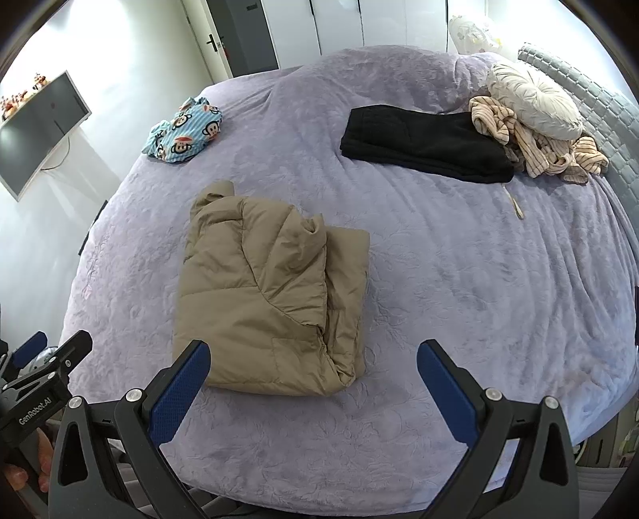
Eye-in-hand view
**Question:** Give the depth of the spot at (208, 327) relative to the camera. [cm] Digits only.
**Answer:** 29.4

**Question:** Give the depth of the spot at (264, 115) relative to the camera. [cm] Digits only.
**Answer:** 76.5

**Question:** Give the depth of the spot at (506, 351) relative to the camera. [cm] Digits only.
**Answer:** 31.3

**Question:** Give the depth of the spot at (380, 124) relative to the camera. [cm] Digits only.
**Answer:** 54.9

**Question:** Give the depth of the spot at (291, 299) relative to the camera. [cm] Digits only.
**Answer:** 30.9

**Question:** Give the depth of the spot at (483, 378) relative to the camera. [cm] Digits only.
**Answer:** 30.1

